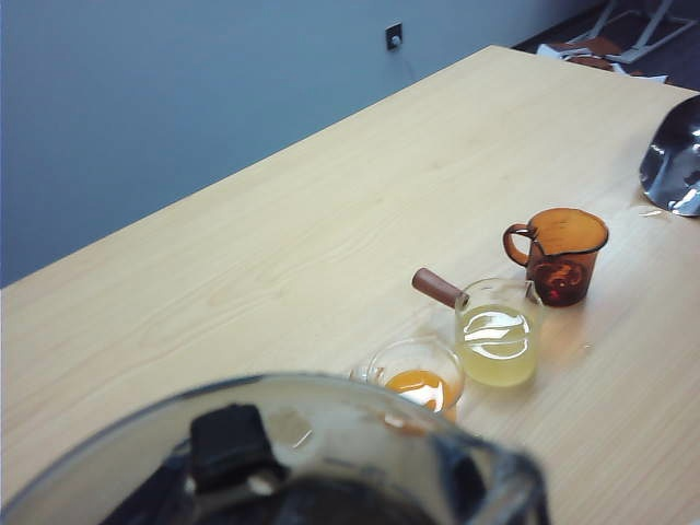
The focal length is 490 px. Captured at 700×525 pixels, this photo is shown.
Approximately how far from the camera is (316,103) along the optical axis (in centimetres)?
194.4

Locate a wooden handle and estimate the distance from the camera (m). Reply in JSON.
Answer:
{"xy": [438, 287], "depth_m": 0.381}

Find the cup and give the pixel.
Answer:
[329, 448]

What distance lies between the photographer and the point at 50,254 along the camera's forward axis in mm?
1532

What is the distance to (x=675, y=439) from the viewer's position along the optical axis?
31.8 centimetres

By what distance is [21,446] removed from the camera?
0.371 metres

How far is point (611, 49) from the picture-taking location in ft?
8.314

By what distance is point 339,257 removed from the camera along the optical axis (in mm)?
488

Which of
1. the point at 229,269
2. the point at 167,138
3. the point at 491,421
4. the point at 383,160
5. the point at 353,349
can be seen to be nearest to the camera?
the point at 491,421

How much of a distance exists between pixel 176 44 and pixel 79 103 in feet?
1.091

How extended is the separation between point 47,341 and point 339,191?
0.326 metres

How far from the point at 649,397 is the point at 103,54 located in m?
1.544

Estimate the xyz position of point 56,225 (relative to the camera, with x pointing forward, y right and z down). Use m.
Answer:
(1.511, -0.917, -0.115)

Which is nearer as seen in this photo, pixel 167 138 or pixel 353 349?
pixel 353 349

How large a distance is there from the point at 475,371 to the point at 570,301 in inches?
4.31

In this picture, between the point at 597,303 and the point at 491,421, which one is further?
the point at 597,303

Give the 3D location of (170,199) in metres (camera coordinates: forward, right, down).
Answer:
(1.704, -0.647, -0.220)

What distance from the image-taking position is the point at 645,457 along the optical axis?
1.022ft

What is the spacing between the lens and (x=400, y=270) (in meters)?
0.464
